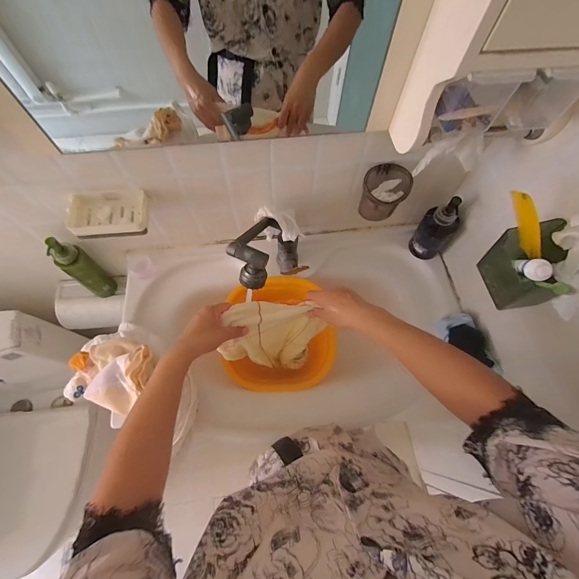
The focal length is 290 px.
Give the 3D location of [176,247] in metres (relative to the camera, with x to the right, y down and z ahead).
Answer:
(-0.296, -0.110, 0.768)

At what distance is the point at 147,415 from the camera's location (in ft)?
1.163

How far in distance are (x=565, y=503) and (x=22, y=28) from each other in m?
2.598

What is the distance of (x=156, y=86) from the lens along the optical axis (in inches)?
80.39

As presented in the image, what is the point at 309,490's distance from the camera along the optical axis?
343mm

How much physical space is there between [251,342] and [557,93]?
58.7 cm

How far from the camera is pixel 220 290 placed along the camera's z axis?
0.800 meters

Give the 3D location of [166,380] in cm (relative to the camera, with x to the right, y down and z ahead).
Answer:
(-16.2, 12.0, 38.6)

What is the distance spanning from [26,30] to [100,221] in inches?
75.32

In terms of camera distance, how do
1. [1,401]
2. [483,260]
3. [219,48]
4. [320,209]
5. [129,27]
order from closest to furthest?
[483,260] → [320,209] → [219,48] → [1,401] → [129,27]

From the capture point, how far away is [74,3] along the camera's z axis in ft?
5.319

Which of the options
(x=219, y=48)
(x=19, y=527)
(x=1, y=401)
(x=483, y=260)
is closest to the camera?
(x=483, y=260)

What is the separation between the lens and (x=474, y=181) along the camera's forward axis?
24.62 inches

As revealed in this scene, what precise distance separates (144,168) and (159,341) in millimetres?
366

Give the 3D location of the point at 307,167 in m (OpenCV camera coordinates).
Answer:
(0.037, -0.243, 0.584)

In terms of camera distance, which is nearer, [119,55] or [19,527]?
[19,527]

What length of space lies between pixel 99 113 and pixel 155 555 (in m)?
2.527

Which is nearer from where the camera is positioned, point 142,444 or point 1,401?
point 142,444

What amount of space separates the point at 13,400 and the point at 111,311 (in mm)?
627

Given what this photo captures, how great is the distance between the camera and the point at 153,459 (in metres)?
0.346

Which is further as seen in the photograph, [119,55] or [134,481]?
[119,55]

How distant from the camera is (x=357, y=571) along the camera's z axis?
21.6cm

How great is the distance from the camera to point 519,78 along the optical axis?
1.133 feet
